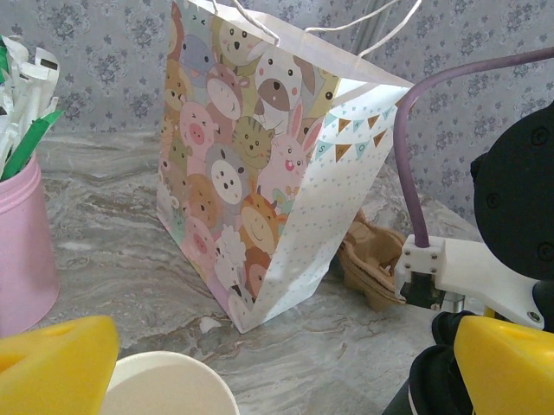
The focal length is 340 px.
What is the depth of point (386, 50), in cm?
84.5
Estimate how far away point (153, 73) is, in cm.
61.2
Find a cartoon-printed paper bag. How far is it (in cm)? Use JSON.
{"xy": [278, 133], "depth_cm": 25.7}
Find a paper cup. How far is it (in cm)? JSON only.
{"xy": [152, 382], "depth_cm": 19.6}
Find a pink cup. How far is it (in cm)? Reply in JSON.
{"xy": [29, 284], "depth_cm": 28.0}
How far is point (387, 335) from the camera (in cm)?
40.7
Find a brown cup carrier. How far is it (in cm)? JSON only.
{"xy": [370, 251], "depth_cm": 47.3}
